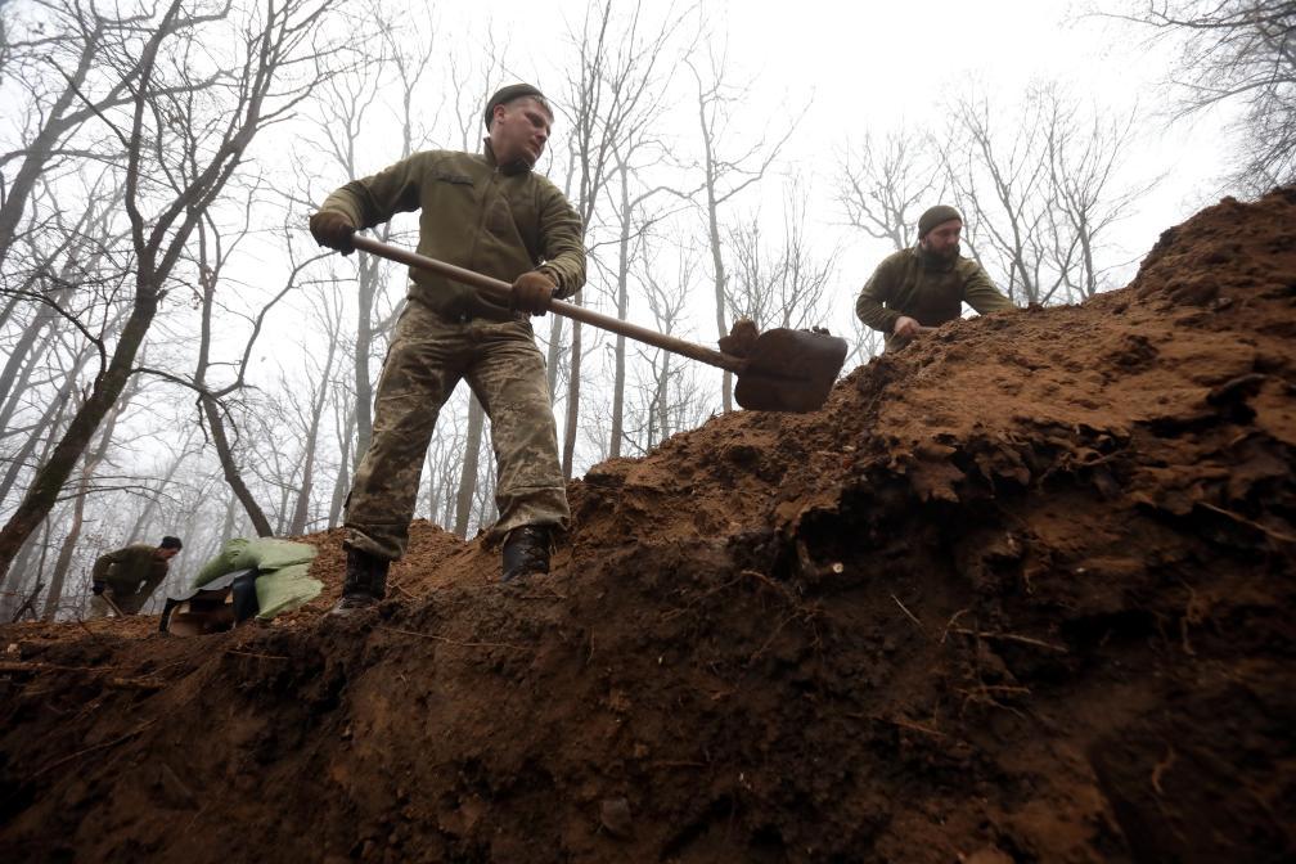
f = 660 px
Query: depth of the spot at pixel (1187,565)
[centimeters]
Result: Estimated at 106.5 cm.
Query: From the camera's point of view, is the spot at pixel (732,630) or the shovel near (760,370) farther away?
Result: I think the shovel near (760,370).
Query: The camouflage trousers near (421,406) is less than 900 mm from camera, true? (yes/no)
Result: no
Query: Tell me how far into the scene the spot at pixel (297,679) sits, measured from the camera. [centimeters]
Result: Somewhere near 154.1 cm.
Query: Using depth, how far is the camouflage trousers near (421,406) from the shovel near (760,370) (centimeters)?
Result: ~106.3 cm
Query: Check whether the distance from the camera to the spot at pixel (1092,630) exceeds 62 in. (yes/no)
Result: no
